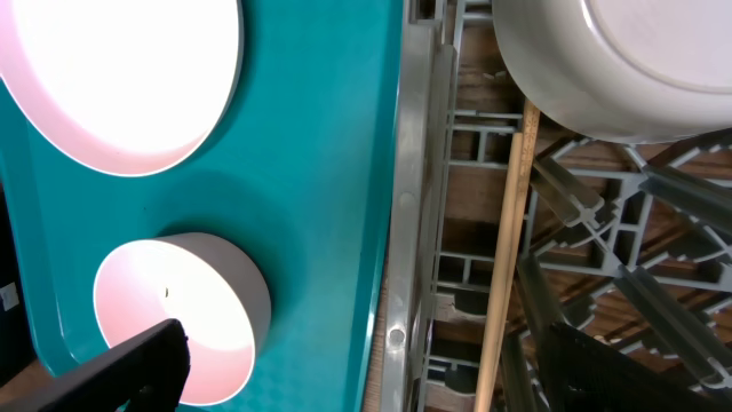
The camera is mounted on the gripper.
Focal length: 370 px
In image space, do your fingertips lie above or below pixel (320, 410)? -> Above.
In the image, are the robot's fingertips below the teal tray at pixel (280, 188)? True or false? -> True.
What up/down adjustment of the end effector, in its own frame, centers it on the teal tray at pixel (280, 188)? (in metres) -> down 0.020
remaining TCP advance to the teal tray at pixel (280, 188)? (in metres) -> 0.154
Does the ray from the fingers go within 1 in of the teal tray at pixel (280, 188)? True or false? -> False.
